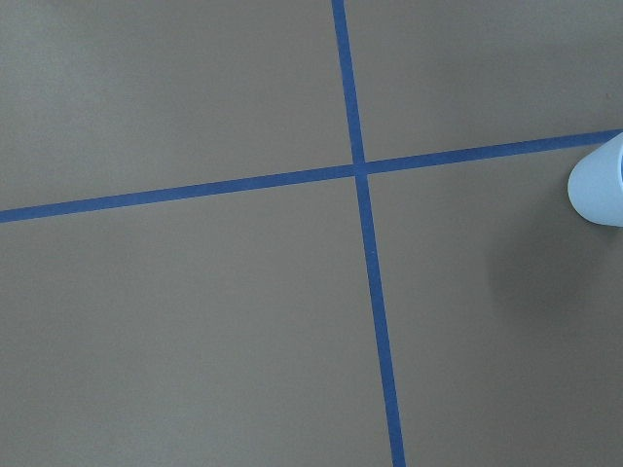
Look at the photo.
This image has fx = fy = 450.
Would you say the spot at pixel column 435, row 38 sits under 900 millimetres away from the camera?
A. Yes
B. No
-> A
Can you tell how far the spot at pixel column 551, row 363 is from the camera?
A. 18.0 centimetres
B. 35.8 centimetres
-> B
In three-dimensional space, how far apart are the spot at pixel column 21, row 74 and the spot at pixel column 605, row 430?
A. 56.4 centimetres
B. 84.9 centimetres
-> A
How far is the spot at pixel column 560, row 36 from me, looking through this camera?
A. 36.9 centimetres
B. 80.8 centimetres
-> A
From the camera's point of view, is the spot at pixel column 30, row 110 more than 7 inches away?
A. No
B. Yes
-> B
